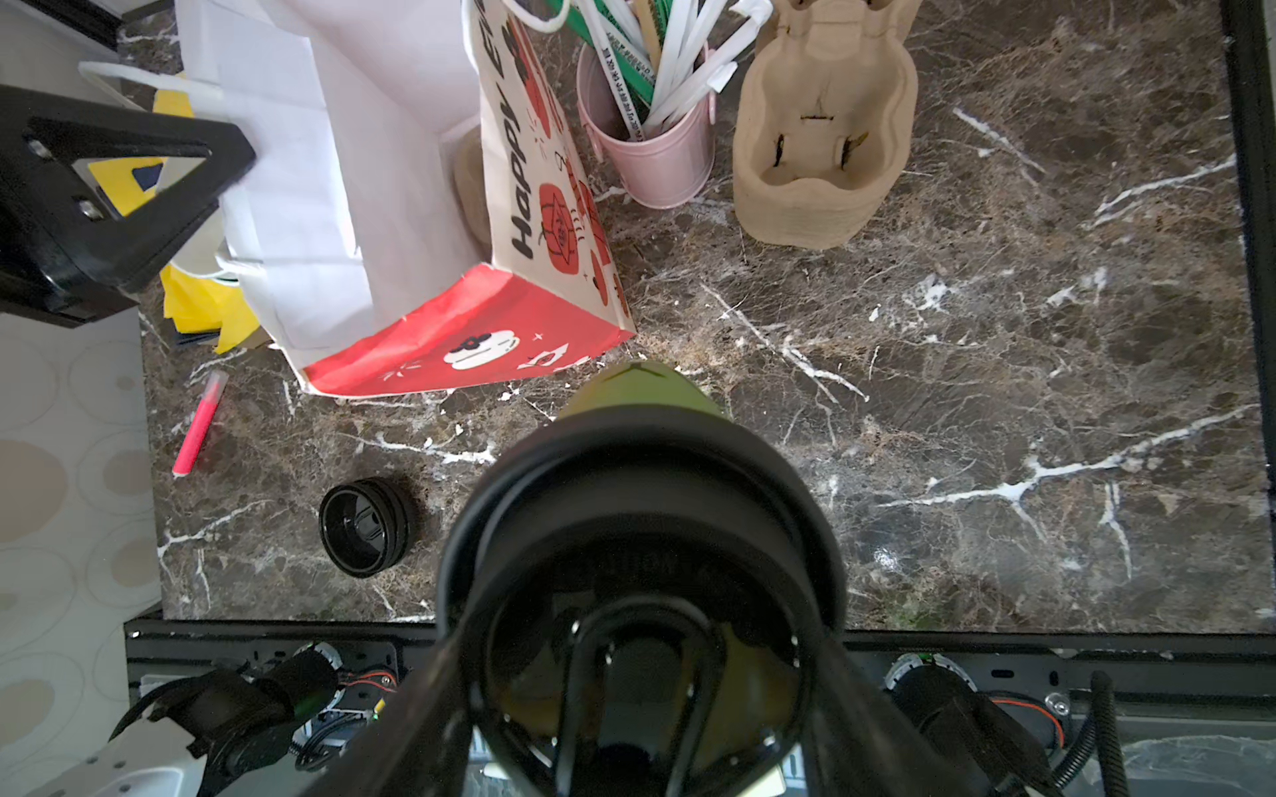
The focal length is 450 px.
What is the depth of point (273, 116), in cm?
22.1
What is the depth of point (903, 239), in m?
0.378
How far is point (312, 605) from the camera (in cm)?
51.3
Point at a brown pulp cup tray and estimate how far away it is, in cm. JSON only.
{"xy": [821, 138], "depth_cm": 31.9}
